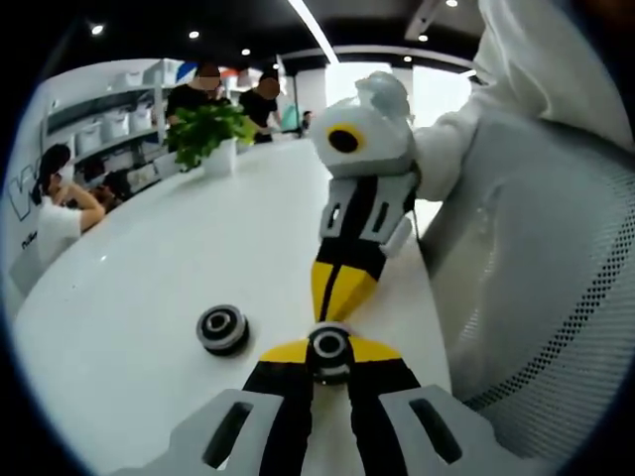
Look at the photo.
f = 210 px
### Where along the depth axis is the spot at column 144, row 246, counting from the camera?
~284 mm

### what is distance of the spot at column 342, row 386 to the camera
~113 mm

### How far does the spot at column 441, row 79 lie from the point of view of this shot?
~3159 mm

